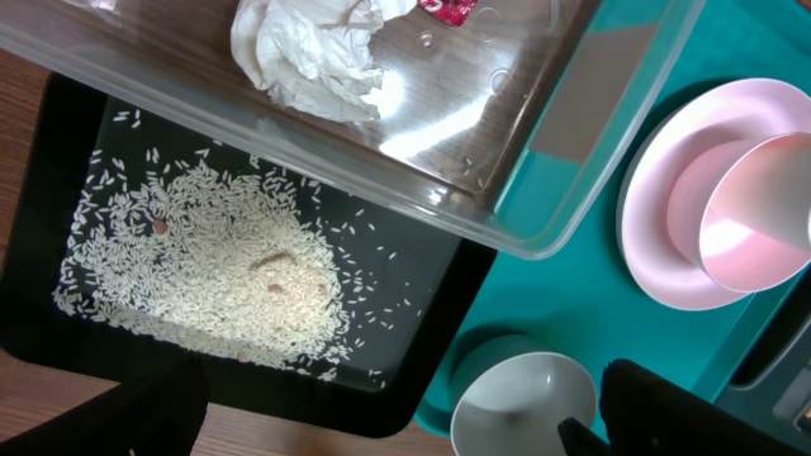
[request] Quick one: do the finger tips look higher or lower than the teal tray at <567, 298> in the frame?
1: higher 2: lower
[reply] 2
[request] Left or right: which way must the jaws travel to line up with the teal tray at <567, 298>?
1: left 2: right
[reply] 2
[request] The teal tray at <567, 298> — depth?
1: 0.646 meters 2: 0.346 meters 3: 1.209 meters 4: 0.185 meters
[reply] 2
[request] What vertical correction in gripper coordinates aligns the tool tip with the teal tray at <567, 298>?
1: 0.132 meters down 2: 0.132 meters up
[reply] 1
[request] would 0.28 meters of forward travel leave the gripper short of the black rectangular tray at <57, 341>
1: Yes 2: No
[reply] 2
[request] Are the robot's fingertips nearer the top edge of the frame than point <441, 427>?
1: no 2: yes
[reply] 2
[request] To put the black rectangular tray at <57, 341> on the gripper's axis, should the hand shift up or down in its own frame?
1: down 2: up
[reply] 1
